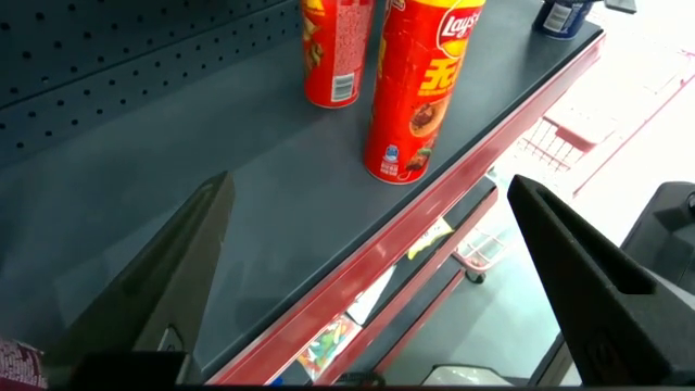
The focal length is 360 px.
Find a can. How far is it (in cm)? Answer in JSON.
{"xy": [337, 17], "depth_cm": 33.5}
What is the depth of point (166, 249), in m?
0.09
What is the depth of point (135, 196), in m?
0.33
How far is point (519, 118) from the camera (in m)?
0.44
